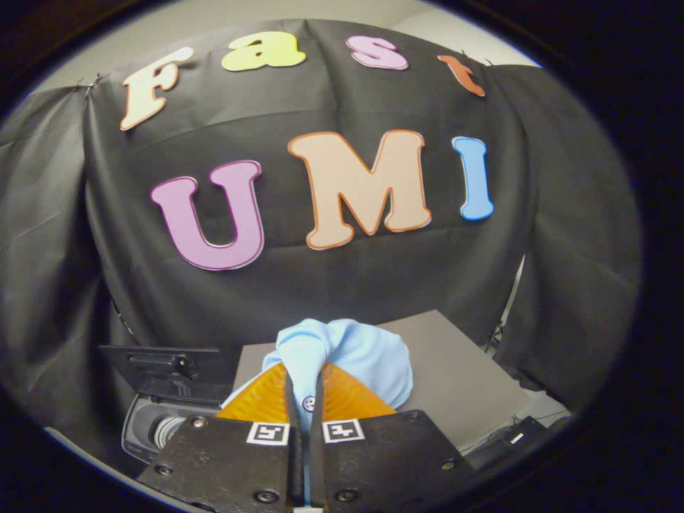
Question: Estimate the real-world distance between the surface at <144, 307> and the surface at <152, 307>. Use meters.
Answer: Around 0.029 m

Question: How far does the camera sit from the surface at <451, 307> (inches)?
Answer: Around 29.3 in

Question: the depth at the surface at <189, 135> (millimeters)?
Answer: Around 393 mm

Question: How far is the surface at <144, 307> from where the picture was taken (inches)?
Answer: Around 19.8 in

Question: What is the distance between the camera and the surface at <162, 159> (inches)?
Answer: Around 15.5 in

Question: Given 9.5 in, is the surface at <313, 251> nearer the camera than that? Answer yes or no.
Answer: No

